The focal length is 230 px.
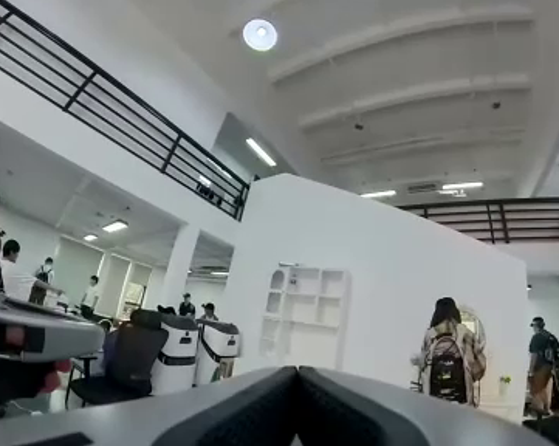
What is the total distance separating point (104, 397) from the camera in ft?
4.099

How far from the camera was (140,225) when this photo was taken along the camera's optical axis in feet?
14.691

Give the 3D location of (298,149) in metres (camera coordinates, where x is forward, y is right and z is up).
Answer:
(6.387, 0.493, 2.039)

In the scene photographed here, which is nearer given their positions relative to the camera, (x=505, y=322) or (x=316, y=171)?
(x=505, y=322)

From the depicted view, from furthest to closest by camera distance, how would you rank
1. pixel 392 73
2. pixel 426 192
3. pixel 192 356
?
pixel 426 192 > pixel 392 73 > pixel 192 356

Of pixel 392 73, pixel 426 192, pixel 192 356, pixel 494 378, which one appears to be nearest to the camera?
pixel 494 378

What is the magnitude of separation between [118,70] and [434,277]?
5.114m

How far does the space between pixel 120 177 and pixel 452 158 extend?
729.5 cm

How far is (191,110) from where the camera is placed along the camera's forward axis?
13.224 feet

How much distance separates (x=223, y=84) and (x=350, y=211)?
12.378ft

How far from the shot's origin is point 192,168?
3.898 m

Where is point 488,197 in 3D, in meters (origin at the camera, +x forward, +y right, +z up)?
(5.161, 5.815, 0.912)

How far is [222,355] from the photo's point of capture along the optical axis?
269.3 centimetres

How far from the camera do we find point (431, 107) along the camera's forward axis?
4493 mm

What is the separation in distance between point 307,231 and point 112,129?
3197 mm

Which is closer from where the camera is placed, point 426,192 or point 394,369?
point 394,369

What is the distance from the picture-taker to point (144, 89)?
3342mm

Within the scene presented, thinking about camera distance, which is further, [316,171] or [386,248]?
[316,171]

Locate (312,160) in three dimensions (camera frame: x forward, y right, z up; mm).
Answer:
(6902, 949, 1886)

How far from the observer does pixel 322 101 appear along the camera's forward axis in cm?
552.1

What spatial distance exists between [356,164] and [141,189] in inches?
231.31

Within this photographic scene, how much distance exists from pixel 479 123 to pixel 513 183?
2152 mm

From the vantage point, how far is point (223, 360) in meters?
2.475
